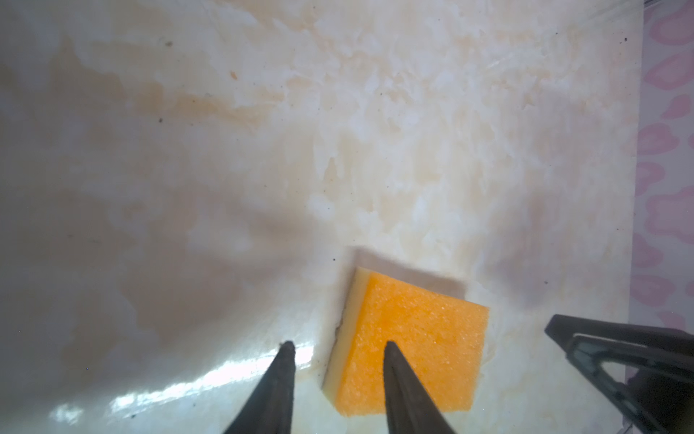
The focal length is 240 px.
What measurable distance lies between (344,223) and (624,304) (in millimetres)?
562

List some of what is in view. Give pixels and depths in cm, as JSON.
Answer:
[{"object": "sponge", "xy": [412, 339], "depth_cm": 14.6}]

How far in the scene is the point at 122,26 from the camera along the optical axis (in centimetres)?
9.4

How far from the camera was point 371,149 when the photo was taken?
152mm

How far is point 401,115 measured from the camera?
0.16 metres

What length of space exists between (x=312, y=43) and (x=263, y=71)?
33mm

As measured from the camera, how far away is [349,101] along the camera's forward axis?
0.14 meters

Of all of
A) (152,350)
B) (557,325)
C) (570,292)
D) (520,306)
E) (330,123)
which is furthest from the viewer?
(570,292)

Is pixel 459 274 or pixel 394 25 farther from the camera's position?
pixel 459 274

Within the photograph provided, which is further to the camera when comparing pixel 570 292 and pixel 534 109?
pixel 570 292

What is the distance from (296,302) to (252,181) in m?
0.06

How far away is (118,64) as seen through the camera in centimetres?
9.4

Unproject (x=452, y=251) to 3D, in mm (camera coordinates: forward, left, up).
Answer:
(191, -90, -26)

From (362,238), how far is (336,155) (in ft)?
0.16

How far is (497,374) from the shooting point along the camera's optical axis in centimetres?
22.7

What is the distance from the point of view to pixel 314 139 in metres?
0.13

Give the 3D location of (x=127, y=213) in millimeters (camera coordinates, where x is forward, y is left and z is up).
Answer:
(96, 84, 1)

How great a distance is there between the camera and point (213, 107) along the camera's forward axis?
11.0 centimetres
